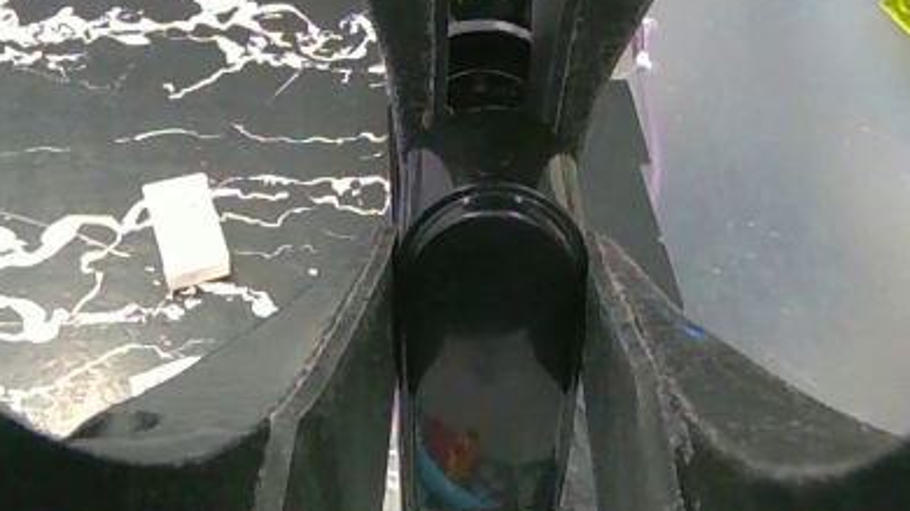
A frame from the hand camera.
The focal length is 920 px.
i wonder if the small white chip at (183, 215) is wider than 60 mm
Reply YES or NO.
NO

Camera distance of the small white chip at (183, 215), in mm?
around 448 mm

